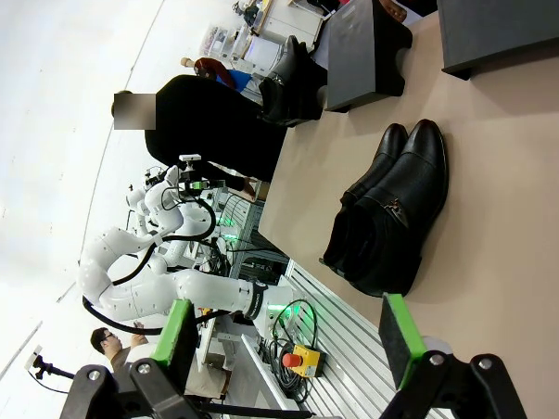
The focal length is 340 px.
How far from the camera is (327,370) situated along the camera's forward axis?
807 mm

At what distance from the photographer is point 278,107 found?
37.85 inches

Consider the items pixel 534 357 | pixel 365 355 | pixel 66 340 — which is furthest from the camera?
pixel 66 340

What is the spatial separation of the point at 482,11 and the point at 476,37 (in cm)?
3.7

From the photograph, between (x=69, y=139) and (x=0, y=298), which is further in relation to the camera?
(x=69, y=139)

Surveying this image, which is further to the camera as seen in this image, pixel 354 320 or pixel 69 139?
pixel 69 139

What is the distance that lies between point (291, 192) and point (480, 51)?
75.7cm

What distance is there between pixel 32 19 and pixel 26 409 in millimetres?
4513

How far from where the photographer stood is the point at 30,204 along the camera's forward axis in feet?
11.787

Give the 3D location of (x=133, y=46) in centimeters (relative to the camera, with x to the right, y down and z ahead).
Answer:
(-188.2, -212.0, 372.5)

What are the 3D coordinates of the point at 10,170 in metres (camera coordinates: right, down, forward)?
(-3.549, -0.536, 3.401)

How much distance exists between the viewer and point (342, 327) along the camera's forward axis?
2.681 feet

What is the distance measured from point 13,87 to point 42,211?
1.739m

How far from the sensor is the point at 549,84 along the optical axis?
0.285 meters

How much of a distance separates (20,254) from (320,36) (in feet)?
16.137

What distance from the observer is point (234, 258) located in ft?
7.149

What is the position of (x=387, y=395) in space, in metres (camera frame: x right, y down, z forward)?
(0.219, 0.375, 0.584)

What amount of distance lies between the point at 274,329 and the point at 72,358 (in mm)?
2585

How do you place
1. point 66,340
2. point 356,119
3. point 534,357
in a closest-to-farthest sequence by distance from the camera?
1. point 534,357
2. point 356,119
3. point 66,340

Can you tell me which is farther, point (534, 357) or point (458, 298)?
point (458, 298)

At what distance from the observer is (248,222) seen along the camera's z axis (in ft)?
7.178

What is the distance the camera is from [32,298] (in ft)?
10.652

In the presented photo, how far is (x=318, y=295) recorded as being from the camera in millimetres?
982
